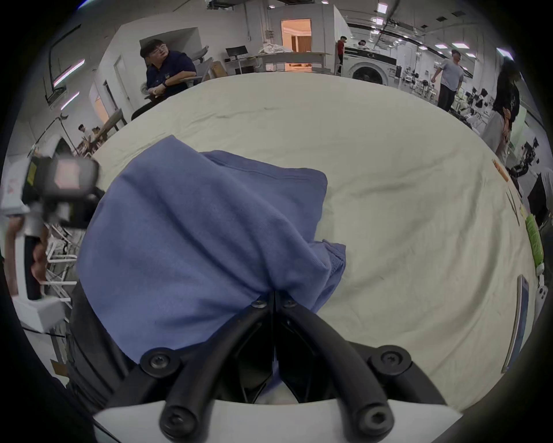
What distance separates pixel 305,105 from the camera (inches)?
10.7 inches.

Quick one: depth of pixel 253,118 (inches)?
10.0 inches.

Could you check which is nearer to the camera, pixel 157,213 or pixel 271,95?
Pixel 157,213.

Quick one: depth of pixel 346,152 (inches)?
6.8 inches.

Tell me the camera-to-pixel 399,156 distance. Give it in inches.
6.6 inches.

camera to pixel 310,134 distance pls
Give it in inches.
8.0 inches.

